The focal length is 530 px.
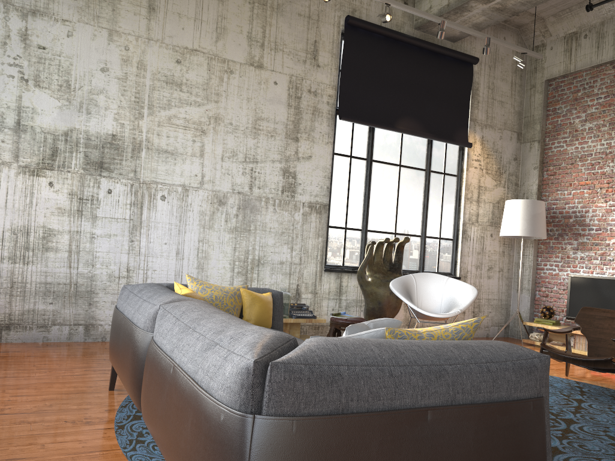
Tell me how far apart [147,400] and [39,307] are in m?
3.90

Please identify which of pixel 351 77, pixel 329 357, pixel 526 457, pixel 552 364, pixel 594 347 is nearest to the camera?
pixel 329 357

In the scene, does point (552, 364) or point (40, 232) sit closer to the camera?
point (40, 232)

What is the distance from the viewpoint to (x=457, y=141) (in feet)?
27.2

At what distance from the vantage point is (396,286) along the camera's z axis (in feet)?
21.1

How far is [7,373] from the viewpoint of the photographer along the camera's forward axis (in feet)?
14.2

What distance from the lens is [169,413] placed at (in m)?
2.05

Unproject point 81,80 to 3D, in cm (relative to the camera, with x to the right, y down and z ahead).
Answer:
(-248, -184, 586)

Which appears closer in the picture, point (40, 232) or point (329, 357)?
point (329, 357)

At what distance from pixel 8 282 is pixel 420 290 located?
469 centimetres

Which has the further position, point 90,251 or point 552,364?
point 552,364

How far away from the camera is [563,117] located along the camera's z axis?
8.64m

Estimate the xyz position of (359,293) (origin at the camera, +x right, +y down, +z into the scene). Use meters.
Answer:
(0.75, 0.66, 7.65)

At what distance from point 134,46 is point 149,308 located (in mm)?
4254

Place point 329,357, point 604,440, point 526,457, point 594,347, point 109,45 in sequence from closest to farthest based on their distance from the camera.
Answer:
1. point 329,357
2. point 526,457
3. point 604,440
4. point 594,347
5. point 109,45

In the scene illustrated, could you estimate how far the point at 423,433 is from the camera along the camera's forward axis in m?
1.72

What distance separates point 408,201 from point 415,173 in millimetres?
476

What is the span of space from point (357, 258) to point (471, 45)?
4.01 m

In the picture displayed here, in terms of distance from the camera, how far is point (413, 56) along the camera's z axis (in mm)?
7984

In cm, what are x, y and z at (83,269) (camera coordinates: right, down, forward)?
(-249, 24, 590)

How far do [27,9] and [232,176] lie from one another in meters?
2.80

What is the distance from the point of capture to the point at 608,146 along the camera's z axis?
26.0 feet

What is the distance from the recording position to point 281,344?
1776mm
